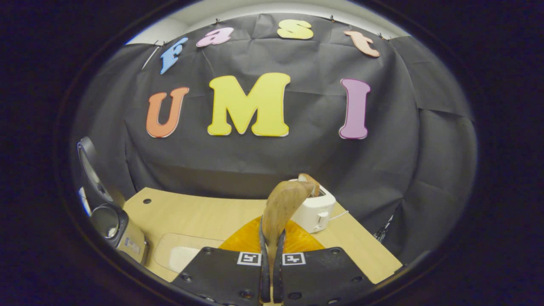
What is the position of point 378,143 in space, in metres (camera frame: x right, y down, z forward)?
(0.518, -0.125, 0.515)

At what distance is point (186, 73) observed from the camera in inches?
19.62

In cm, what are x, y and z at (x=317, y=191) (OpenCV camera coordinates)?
(16.6, 9.8, 46.2)

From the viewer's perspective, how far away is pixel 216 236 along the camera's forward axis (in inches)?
15.85

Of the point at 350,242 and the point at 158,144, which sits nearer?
the point at 350,242

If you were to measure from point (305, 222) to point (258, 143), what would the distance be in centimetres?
38.7

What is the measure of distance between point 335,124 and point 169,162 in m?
0.82

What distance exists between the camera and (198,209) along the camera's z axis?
54.5 centimetres

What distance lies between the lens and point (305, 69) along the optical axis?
450mm

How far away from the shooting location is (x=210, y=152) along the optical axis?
59.1 cm

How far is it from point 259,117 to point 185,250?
609 mm

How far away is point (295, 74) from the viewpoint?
46.4cm

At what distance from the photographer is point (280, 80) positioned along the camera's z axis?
47.7 cm

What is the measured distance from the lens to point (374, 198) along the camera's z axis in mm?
584

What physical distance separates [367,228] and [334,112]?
0.78 m

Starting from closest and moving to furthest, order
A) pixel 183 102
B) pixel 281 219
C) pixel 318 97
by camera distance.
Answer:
pixel 281 219, pixel 318 97, pixel 183 102

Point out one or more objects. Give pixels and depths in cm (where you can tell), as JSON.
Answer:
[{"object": "toaster", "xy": [316, 210], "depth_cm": 38.7}, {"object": "rice cooker", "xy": [114, 228]}, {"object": "rice container", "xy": [178, 254]}, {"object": "wooden spoon", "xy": [282, 206], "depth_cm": 9.8}]

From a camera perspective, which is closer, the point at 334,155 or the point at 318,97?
the point at 318,97
